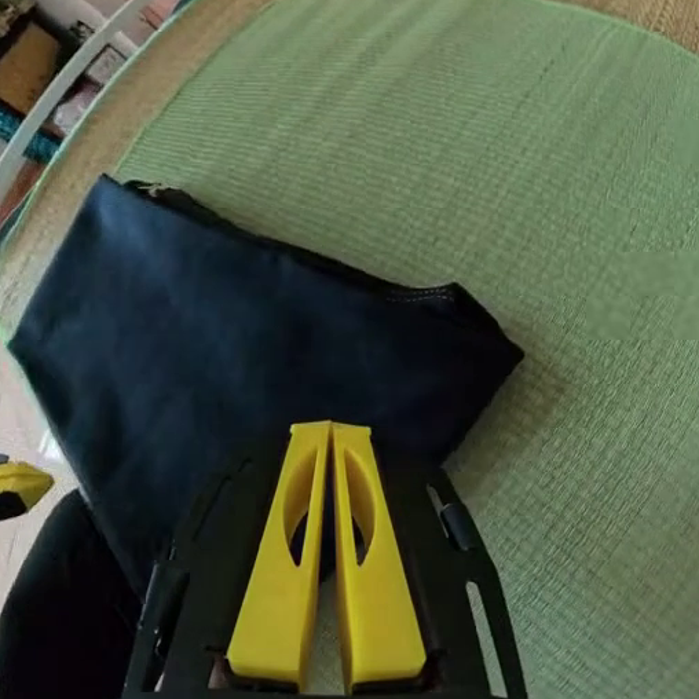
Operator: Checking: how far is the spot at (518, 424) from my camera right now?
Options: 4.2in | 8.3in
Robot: 8.3in
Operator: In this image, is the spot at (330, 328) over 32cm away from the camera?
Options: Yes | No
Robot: No
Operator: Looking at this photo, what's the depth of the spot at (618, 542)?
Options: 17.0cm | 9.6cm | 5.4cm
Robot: 17.0cm
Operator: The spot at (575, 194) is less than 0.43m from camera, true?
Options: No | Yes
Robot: Yes
